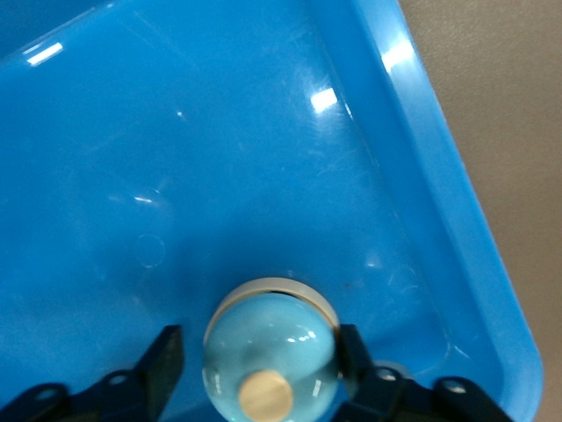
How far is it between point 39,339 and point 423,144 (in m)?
0.204

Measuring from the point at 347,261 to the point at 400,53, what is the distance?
0.292 feet

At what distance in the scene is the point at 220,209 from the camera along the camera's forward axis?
160 mm

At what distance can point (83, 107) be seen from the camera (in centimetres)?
15.7

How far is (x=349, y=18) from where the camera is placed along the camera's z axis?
12.5cm

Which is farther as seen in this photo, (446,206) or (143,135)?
(143,135)

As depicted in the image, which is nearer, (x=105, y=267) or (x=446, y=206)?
(x=446, y=206)

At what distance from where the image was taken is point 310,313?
136 millimetres

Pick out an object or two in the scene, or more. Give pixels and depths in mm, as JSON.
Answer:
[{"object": "blue bell", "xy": [273, 348], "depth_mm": 127}]

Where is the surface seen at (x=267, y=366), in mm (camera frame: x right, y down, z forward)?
(-6, 57, 126)

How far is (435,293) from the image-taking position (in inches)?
6.10

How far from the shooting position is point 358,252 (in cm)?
15.8

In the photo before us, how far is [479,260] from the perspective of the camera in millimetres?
126

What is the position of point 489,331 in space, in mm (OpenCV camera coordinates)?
(79, 45, 129)

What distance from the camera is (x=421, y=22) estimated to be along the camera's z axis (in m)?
0.147

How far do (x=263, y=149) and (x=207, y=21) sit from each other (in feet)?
0.200

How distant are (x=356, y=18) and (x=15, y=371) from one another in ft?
0.760
